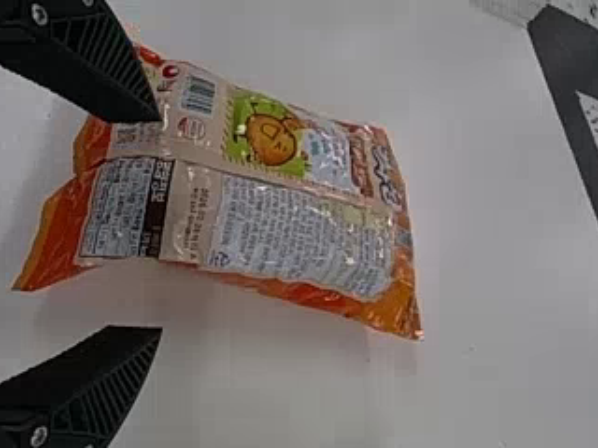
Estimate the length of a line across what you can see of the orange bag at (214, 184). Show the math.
True span ≈ 20.8 cm
Opposite edges: (75, 167), (405, 209)
Span in pixels = √((405 − 75)² + (209 − 167)²) = 333 px
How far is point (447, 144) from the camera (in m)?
0.418
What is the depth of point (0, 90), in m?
0.255
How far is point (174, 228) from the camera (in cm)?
20.1
